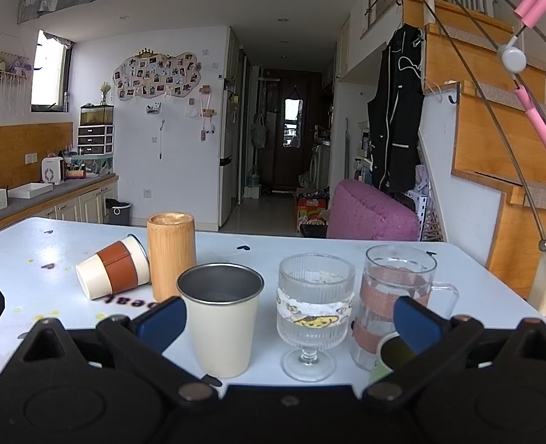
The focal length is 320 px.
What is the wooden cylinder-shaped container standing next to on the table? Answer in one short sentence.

The wooden container is next to a cream and brown cup lying on its side.

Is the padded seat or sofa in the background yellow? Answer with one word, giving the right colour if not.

Pink

how far away is the cream steel cup located at 222,317 from the camera in this shot
(in meters) Reply in plain English.

0.27 m.

please estimate depth for the surface at 485,91
(in meters) Reply in plain English.

Roughly 0.66 m.

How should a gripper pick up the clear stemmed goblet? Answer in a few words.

Gently, around the bowl, keeping it upright.

